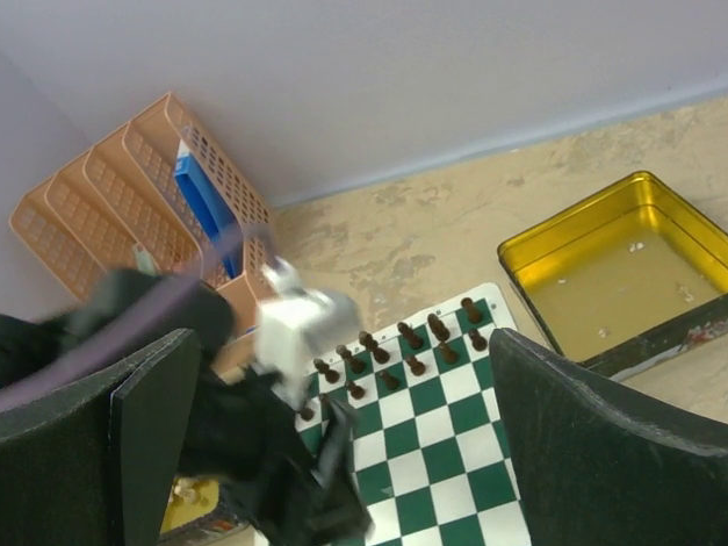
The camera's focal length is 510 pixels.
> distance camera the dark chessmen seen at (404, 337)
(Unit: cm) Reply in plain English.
From the viewpoint of this photo, the dark chessmen seen at (404, 337) is 56.6 centimeters away.
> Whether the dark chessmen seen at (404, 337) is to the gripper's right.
Yes
